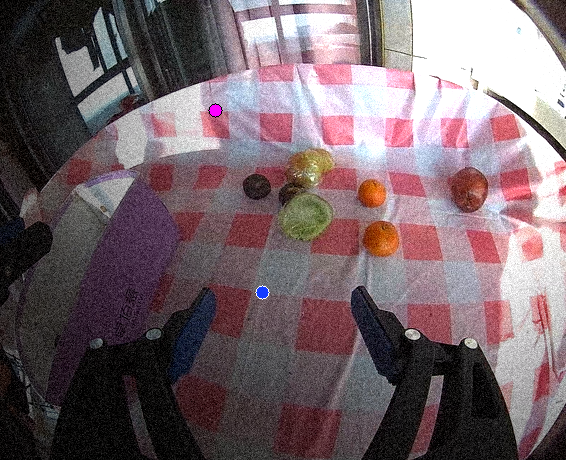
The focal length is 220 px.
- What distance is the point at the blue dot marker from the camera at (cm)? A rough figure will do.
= 23
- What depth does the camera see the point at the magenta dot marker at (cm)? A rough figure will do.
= 32
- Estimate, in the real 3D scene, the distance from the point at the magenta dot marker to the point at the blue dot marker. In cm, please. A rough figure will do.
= 31
